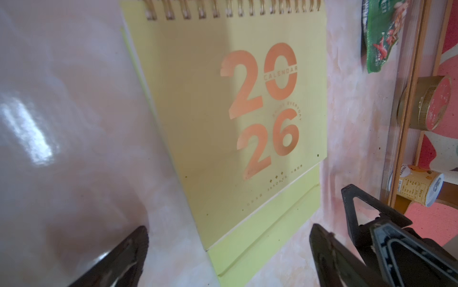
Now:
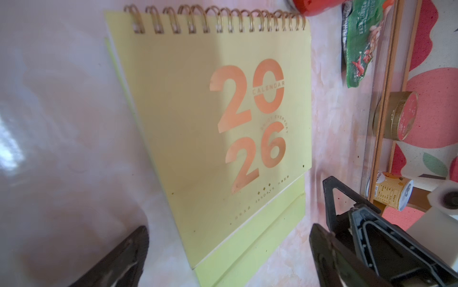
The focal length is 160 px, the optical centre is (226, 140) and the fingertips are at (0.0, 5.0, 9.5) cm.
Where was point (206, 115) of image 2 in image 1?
[217, 101]
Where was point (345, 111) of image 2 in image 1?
[364, 98]
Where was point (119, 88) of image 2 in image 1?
[135, 75]
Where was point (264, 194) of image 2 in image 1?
[277, 182]
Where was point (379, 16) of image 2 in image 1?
out of view
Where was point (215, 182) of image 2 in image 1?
[226, 167]
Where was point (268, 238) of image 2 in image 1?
[281, 228]
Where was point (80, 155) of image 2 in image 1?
[102, 139]
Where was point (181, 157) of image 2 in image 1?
[193, 141]
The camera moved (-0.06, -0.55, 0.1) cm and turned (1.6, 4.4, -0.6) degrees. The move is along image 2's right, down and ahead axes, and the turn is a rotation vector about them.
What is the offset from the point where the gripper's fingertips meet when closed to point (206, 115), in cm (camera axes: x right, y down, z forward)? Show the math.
Same point in image 1: (217, 101)
Lens distortion: small, but non-square pixels can throw off triangulation
Estimated depth ≈ 9.5 cm
Right of the camera = (x - centre x) · depth / focal length = (206 - 226) · 9.5 / 160 = -1.2 cm
Down from the camera = (y - centre y) · depth / focal length = (115 - 140) · 9.5 / 160 = -1.5 cm
From the fingertips = (right, down, depth) - fingertips = (-1.2, -1.5, 9.5) - (0.0, 5.0, 9.5) = (-1.2, -6.5, 0.0) cm
Between the fingers? no
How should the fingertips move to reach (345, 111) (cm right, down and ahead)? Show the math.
Same point in image 1: (364, 98)
Lens distortion: small
Without the rotation = (364, 98) rotated by (-1.6, -4.4, 0.6) degrees = (343, 106)
Shift in y = 106 - 111 = -5 px, too small to triangulate
Estimated depth ≈ 25.1 cm
Right of the camera ≈ 18.7 cm
Down from the camera ≈ -4.3 cm
From the fingertips = (right, down, depth) - fingertips = (18.7, -4.3, 25.1) - (0.0, 5.0, 9.5) = (18.7, -9.3, 15.6) cm
Between the fingers? no
